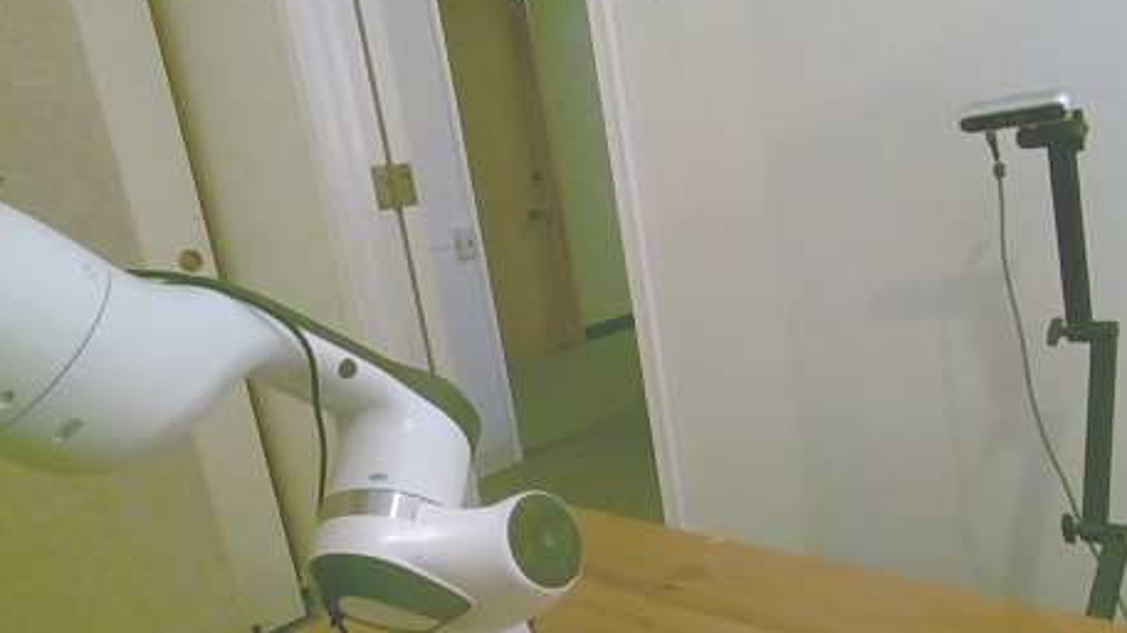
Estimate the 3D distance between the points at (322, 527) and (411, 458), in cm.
7.3
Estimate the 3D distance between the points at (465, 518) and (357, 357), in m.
0.131
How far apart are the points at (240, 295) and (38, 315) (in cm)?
14.0
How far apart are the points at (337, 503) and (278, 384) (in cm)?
8.8
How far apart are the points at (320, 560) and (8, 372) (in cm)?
23.8
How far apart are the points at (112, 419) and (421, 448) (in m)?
0.221
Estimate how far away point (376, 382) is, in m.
0.668
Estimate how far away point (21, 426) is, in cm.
45.8
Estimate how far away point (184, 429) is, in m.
0.520
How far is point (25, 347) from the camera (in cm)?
44.2
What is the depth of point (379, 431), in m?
0.676
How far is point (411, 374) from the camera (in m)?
0.694
